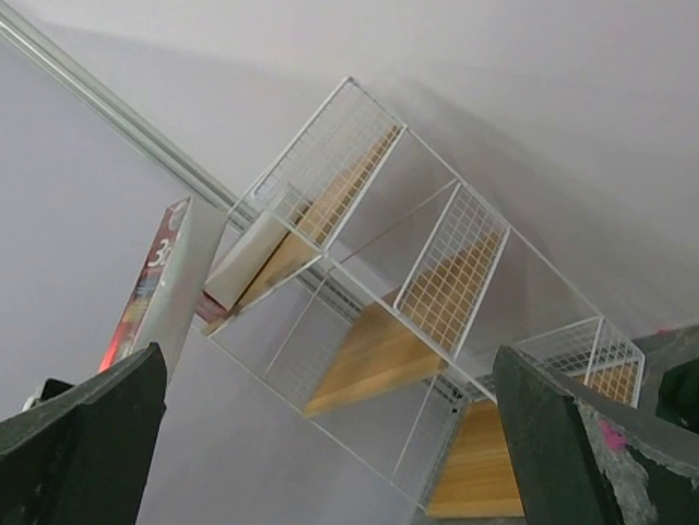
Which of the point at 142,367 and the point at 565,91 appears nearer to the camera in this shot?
the point at 142,367

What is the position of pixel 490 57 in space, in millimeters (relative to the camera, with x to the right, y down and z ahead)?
(135, -195, 569)

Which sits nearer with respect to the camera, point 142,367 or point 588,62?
point 142,367

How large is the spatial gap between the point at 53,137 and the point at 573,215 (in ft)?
2.32

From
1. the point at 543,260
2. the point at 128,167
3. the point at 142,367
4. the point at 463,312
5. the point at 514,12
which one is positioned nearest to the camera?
the point at 142,367

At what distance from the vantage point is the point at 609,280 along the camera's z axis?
700 millimetres

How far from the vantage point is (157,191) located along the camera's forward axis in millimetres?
887

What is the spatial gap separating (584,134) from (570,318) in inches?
11.30

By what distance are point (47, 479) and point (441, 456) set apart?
0.86 metres

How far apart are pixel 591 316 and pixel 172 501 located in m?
0.60

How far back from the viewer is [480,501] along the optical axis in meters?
0.74

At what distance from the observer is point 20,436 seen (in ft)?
0.29

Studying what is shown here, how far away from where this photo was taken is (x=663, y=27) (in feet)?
1.58

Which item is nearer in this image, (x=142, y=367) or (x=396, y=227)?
(x=142, y=367)

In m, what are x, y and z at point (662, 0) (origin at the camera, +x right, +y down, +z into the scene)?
(0.245, -0.205, 0.469)

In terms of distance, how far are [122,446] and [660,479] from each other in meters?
0.10

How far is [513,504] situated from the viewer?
0.69 m

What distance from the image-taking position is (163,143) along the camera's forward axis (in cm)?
89.6

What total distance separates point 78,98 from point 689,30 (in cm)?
78.3

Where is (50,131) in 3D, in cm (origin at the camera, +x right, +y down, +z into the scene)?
(-43.0, -18.8, 83.6)

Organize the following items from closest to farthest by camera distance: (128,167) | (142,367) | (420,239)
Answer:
(142,367), (420,239), (128,167)

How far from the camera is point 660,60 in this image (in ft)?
1.64

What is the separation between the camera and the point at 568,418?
0.344 ft
